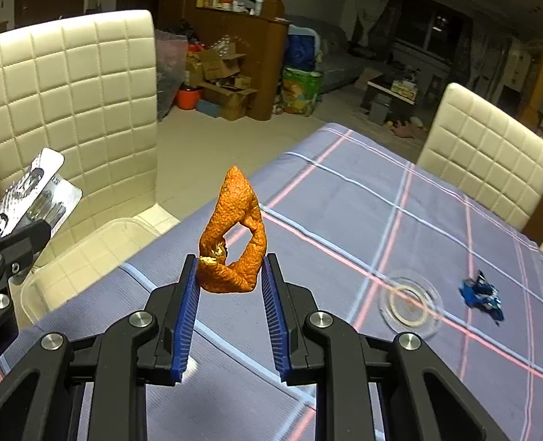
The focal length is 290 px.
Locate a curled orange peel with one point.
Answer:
(234,245)

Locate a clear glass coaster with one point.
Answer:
(411, 302)

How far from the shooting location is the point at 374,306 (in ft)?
0.961

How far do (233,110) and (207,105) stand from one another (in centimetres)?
23.3

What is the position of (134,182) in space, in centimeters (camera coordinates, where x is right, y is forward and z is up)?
(-32.6, 64.6, 8.7)

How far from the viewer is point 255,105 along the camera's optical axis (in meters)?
2.309

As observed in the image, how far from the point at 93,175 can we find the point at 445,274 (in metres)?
0.665

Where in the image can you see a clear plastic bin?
(79, 266)

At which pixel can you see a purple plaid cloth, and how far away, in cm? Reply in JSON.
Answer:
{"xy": [375, 233], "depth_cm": 38.2}

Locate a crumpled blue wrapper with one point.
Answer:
[480,292]

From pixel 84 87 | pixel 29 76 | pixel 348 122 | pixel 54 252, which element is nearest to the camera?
pixel 29 76

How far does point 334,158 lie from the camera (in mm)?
513

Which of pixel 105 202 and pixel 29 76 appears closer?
pixel 29 76

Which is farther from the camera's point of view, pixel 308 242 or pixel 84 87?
pixel 84 87

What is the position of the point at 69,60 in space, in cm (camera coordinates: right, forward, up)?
(-34.6, 36.7, 27.8)

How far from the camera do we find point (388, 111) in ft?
9.626

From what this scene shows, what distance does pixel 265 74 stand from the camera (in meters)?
2.137

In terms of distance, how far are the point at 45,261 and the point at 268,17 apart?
218.1 cm

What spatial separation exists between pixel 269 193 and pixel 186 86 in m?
2.193

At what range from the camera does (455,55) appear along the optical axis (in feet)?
13.575

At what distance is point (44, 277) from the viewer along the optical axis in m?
0.403

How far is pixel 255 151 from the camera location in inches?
78.52
